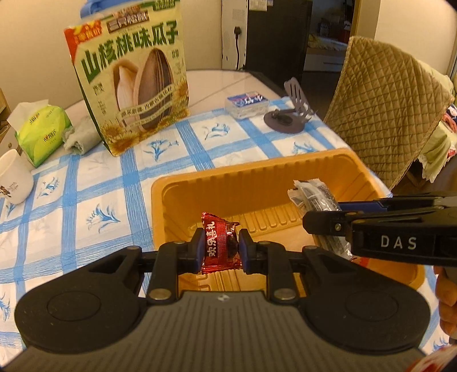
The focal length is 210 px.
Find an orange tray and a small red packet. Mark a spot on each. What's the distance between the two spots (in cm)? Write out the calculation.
Orange tray: pixel (248, 194), depth ≈ 26.2 cm
Small red packet: pixel (221, 247), depth ≈ 14.6 cm
Gap across the image ≈ 4.4 cm
Depth gap = 26.2 - 14.6 = 11.6 cm
Total distance = √(gap across the image² + depth gap²) = √(4.4² + 11.6²) = 12.4 cm
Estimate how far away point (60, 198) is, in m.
0.29
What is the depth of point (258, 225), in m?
0.27
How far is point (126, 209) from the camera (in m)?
0.28
